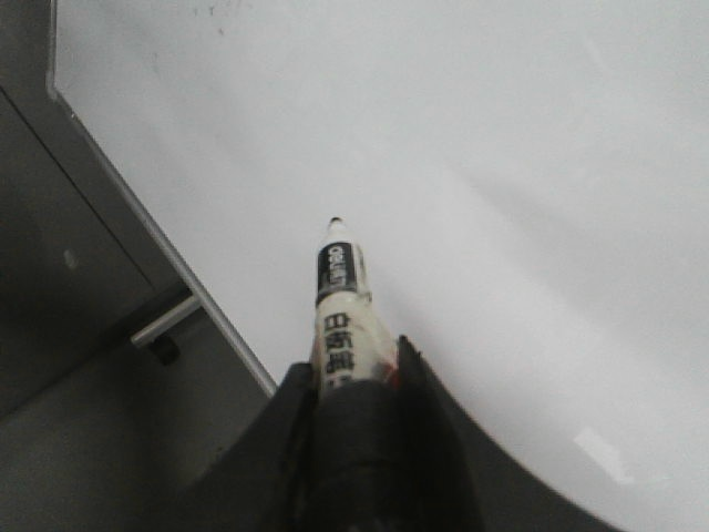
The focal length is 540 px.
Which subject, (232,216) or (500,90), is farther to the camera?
(232,216)

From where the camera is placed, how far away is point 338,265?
15.3 cm

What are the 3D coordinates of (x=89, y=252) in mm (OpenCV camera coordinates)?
(-491, -2, 1031)

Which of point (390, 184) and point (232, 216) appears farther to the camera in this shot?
point (232, 216)

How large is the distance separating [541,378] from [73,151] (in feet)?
2.68

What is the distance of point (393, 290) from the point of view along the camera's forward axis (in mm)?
341

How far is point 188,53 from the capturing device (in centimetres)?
45.0

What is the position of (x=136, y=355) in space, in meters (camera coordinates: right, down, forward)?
(-0.510, 0.243, 1.308)

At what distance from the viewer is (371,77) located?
318mm

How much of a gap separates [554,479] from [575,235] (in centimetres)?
12.9

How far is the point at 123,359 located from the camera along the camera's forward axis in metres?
1.31

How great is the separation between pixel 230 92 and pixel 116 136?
238 millimetres

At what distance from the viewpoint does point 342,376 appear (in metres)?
0.10

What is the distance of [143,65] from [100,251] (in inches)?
24.81

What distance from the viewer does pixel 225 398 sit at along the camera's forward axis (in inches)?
48.51

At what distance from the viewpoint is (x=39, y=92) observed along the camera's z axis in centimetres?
76.6

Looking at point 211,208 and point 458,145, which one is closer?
point 458,145

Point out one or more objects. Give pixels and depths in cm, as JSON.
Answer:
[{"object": "pen barrel", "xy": [341, 321], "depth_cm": 12.7}]
